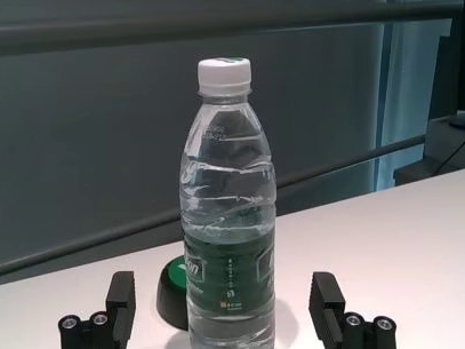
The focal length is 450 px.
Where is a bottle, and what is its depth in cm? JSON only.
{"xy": [227, 169], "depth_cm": 27.0}
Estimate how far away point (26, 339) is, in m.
0.377
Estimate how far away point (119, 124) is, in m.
0.975
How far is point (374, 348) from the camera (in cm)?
13.9
